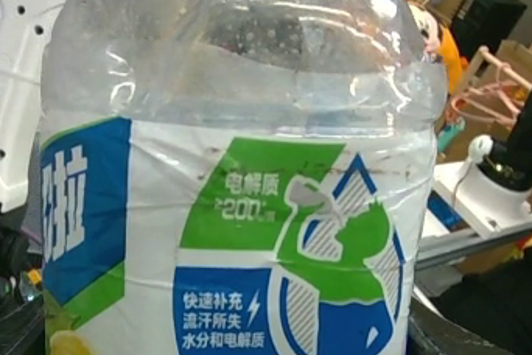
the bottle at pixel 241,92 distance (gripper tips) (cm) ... 8.1
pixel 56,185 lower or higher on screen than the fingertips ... higher
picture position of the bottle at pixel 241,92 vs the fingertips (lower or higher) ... higher
